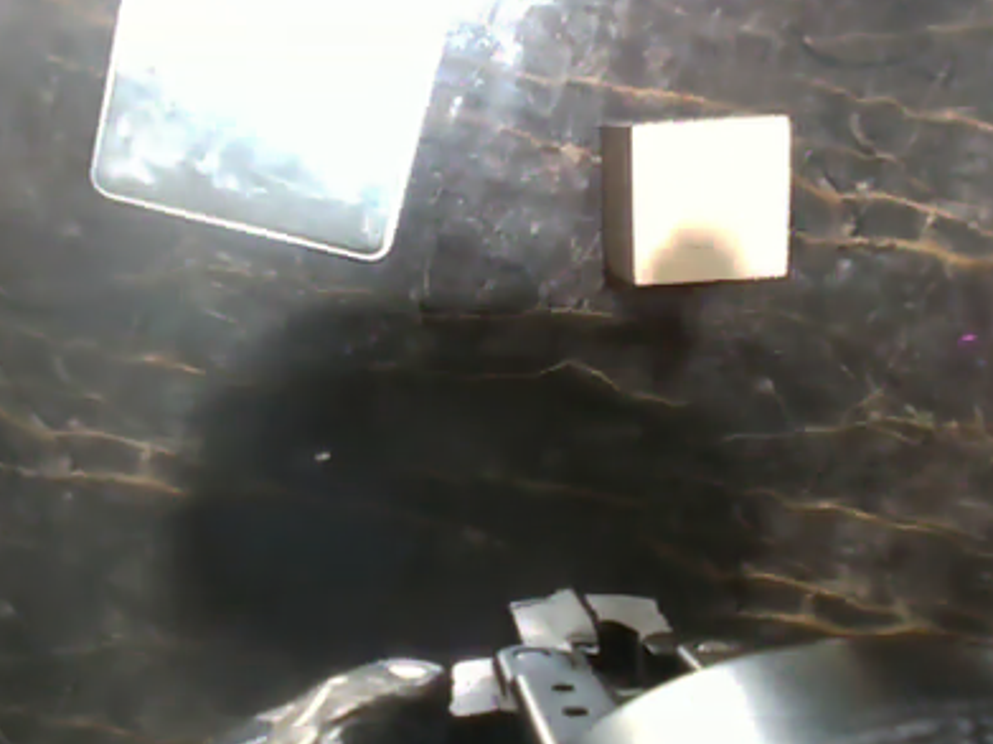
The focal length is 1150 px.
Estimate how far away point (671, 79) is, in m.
0.40
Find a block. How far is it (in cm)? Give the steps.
Location: (694, 201)
Endpoints: (603, 200), (791, 200)
Apparent span = 791 − 603 = 188 px
Physical span ≈ 6.1 cm
Depth = focal length × physical span ÷ apparent span = 1150 × 6.1 ÷ 188 = 37.3 cm
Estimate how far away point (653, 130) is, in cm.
36.1
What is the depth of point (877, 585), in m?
0.43
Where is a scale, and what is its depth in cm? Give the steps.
Location: (280, 69)
Endpoints: (114, 26), (434, 86)
Apparent span = √((434 − 114)² + (86 − 26)²) = 326 px
Physical span ≈ 11.1 cm
Depth = focal length × physical span ÷ apparent span = 1150 × 11.1 ÷ 326 = 39.2 cm
